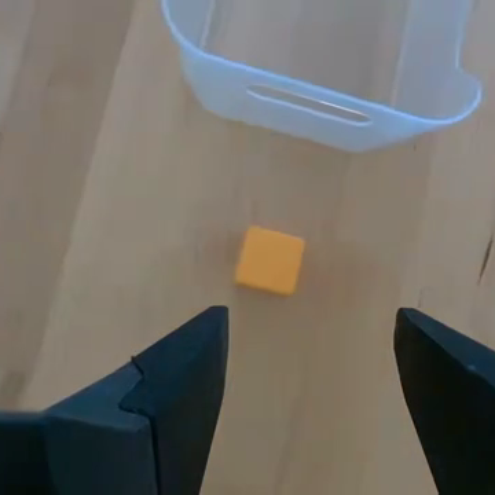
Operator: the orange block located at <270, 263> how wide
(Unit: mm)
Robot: 30 millimeters.
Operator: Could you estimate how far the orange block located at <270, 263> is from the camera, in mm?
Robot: 223 millimeters.
